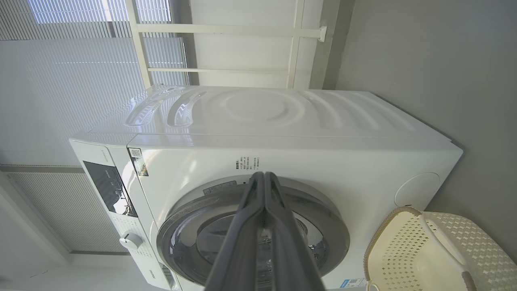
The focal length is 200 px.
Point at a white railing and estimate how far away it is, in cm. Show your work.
Position in the image: (295, 31)
Edges: (134, 44), (299, 44)
Apparent span = 299 − 134 = 165 px
Physical span ≈ 75.1 cm
Depth = focal length × physical span ÷ apparent span = 200 × 75.1 ÷ 165 = 91.0 cm
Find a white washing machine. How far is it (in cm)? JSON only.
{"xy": [171, 154], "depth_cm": 35.5}
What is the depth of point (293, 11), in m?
0.898
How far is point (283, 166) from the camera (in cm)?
37.3
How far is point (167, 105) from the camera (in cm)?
50.9
